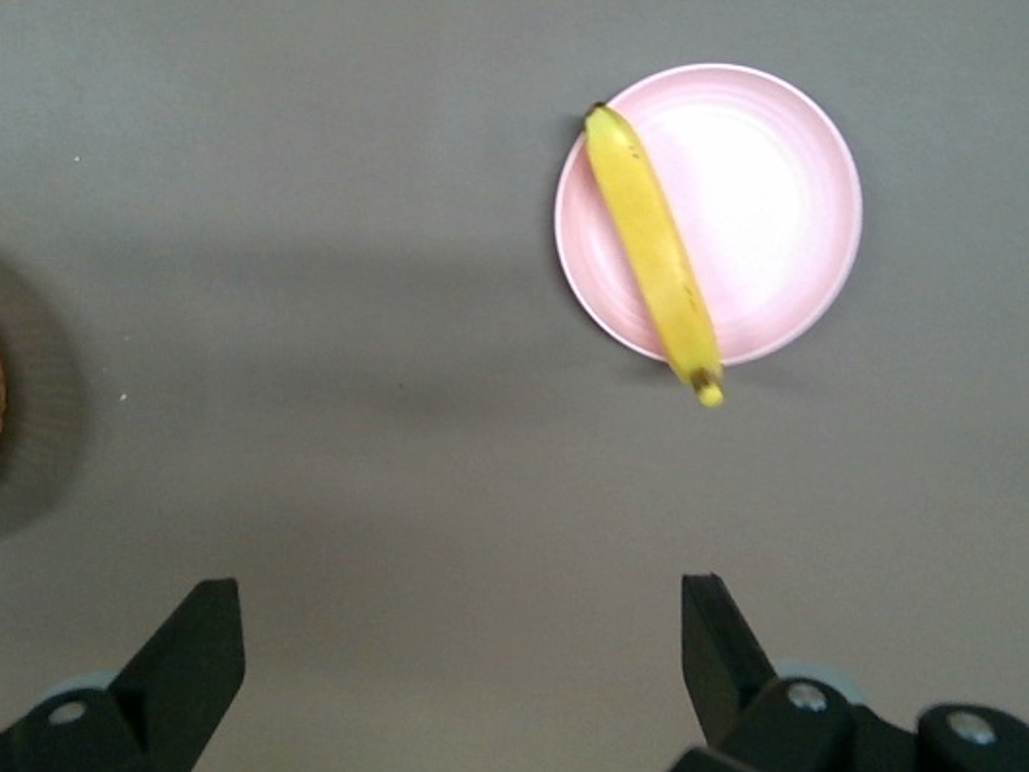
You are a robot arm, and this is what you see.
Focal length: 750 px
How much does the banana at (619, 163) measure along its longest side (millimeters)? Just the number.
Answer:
196
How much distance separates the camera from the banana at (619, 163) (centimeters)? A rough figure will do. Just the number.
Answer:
47
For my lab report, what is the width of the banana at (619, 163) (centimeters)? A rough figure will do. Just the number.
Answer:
4
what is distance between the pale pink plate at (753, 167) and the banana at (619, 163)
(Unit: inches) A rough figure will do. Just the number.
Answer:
4
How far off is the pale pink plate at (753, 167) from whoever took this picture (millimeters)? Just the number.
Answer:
503
